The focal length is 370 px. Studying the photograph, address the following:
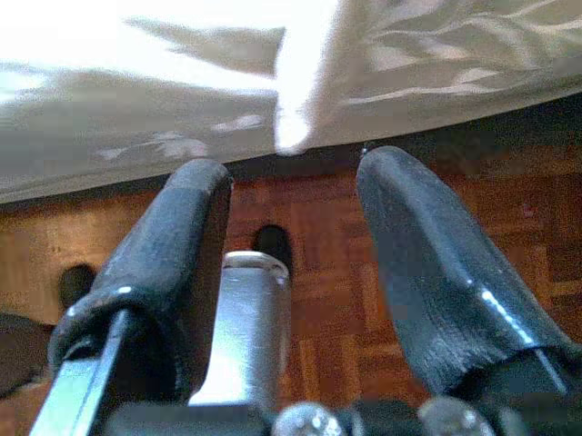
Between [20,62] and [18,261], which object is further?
[18,261]

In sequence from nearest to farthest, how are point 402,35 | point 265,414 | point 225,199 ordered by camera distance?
point 265,414
point 225,199
point 402,35

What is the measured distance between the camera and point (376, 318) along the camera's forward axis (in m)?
0.676

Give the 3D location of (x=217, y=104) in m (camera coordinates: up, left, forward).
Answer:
(0.074, 0.049, 0.244)

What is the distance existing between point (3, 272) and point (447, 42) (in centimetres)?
77.8

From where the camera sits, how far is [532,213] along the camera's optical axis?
0.679m

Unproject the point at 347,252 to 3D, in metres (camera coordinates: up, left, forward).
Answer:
(-0.069, -0.104, 0.666)

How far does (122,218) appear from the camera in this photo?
0.645 m

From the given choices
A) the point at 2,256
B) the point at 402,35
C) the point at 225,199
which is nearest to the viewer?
the point at 225,199

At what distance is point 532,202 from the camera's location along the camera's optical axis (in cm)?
67.7

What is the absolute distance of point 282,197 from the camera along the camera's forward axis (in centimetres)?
65.6

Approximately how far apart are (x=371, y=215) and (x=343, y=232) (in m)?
0.580

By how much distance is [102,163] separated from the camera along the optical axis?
1.052 feet

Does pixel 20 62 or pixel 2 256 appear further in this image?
pixel 2 256

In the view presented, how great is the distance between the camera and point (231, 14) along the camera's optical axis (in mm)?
208

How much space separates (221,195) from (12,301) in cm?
77.2

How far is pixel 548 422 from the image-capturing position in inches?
1.92

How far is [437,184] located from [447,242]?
17 mm

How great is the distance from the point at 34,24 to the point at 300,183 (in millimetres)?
472

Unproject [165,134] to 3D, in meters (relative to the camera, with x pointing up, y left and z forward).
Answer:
(0.061, 0.095, 0.278)

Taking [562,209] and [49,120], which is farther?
[562,209]

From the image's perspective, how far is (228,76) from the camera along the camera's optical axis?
22.7 cm

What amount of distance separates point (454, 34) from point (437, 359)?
0.635 feet
